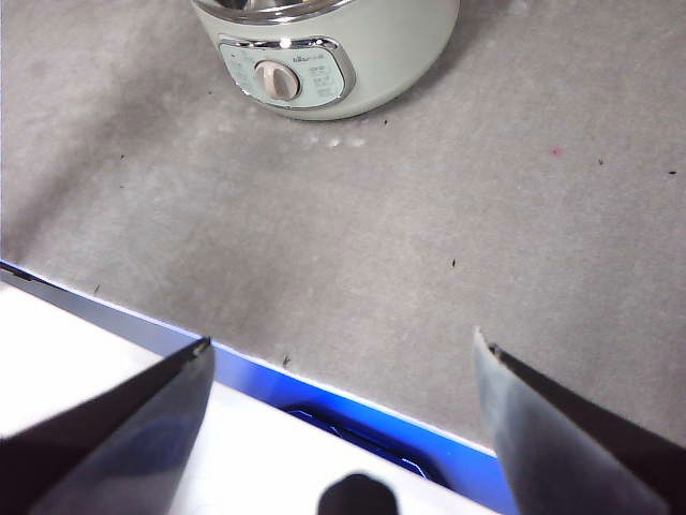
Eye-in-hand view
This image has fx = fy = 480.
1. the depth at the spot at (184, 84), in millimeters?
About 558 millimeters.
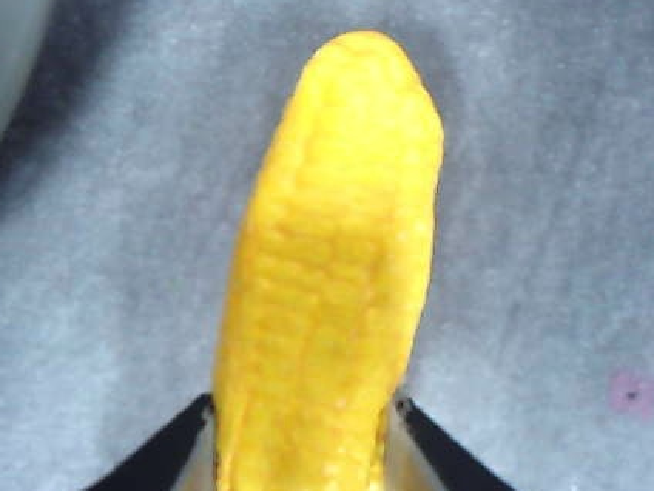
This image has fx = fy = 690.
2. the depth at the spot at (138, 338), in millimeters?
About 158 millimeters.
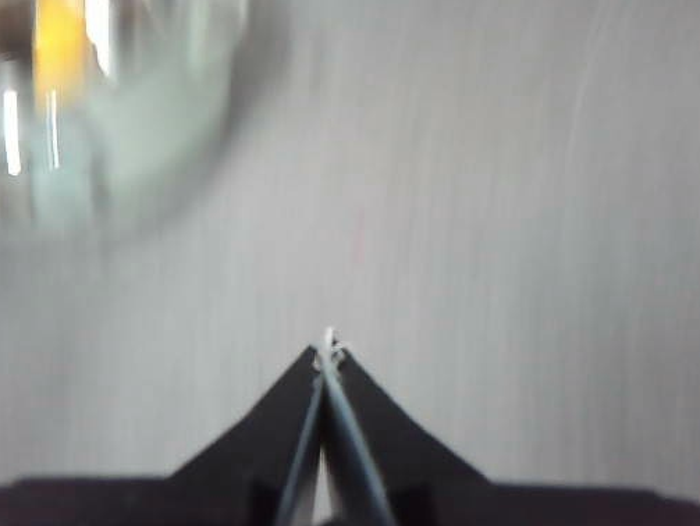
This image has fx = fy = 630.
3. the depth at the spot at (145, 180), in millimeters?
About 458 millimeters.
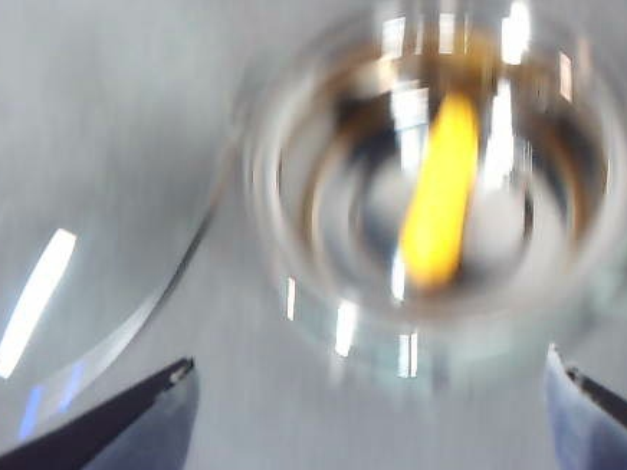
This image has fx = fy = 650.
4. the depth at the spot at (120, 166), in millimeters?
About 585 millimeters.
